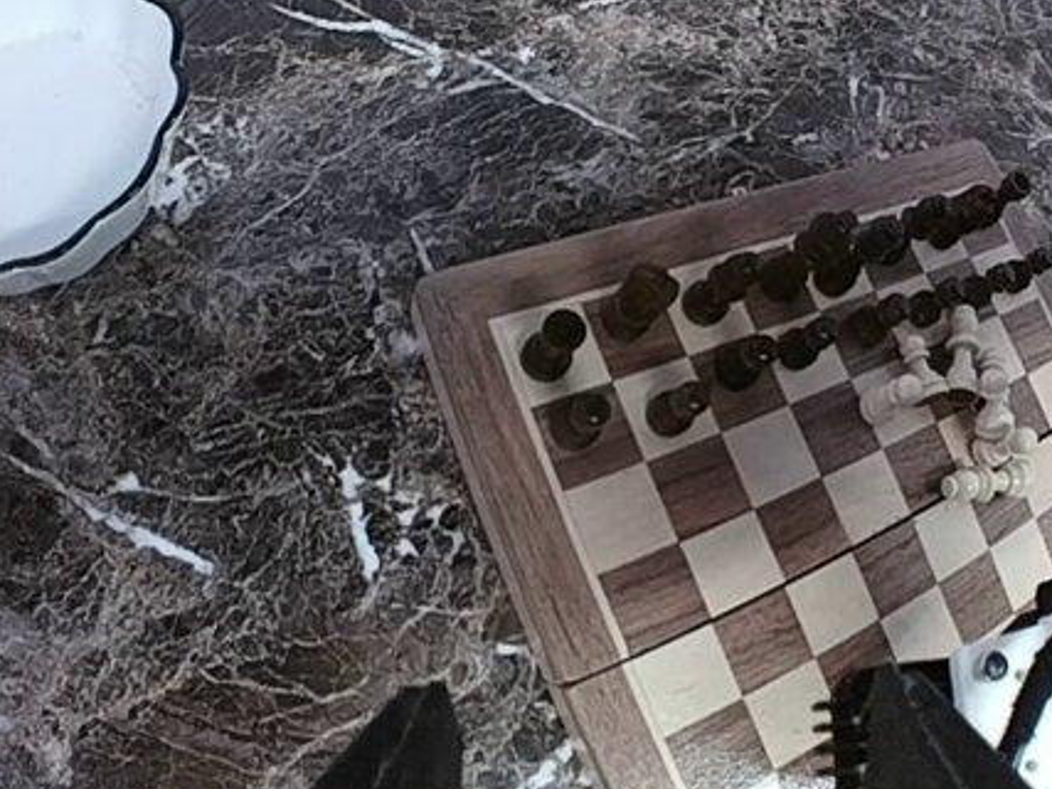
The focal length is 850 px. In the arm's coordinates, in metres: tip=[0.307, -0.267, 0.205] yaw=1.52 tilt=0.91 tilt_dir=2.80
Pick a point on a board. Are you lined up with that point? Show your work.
Board: pixel (789, 523)
Where the gripper would land, going straight down: (461, 675)
Error right in the image ≈ 0.110 m
Error up in the image ≈ 0.054 m
Image right, in the arm's axes = (cos(yaw), sin(yaw)) = (cos(1.52), sin(1.52)) = (0.051, 0.999)
Image up, in the arm's axes = (-sin(yaw), cos(yaw)) = (-0.999, 0.051)
Move = error right × image right + error up × image up = 0.110 × (0.051, 0.999) + 0.054 × (-0.999, 0.051) = (-0.048, 0.113) m
Goal = tip + move = (0.307, -0.267) + (-0.048, 0.113) = (0.259, -0.154) m
Length of the move = √((-0.048)² + 0.113²) = 0.123 m
Lined up (within 0.02 m)? 0.123 ≥ 0.02, so no
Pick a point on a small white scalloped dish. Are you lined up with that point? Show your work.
Small white scalloped dish: pixel (33, 87)
Where the gripper would land, going straight down: (461, 675)
Error right in the image ≈ -0.196 m
Error up in the image ≈ 0.196 m
Image right, in the arm's axes = (cos(yaw), sin(yaw)) = (cos(1.52), sin(1.52)) = (0.051, 0.999)
Image up, in the arm's axes = (-sin(yaw), cos(yaw)) = (-0.999, 0.051)
Move = error right × image right + error up × image up = -0.196 × (0.051, 0.999) + 0.196 × (-0.999, 0.051) = (-0.206, -0.186) m
Goal = tip + move = (0.307, -0.267) + (-0.206, -0.186) = (0.101, -0.453) m
Length of the move = √((-0.206)² + (-0.186)²) = 0.278 m
Lined up (within 0.02 m)? 0.278 ≥ 0.02, so no
